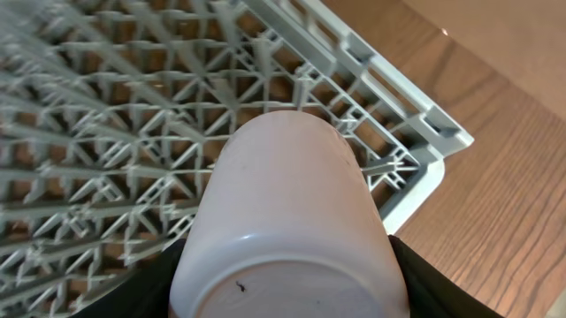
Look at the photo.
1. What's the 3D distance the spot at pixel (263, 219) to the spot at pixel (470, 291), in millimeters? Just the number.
360
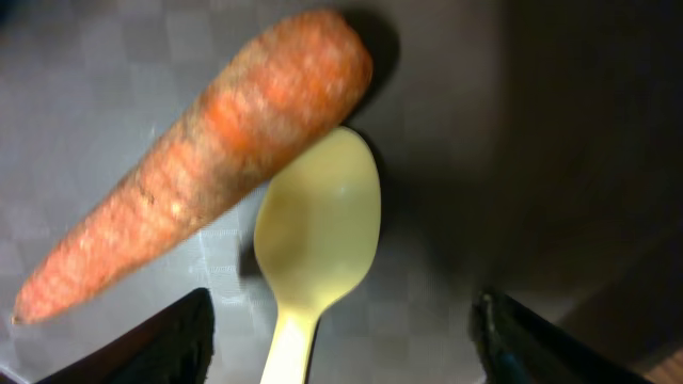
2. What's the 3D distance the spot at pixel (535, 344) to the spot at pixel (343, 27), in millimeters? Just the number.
74
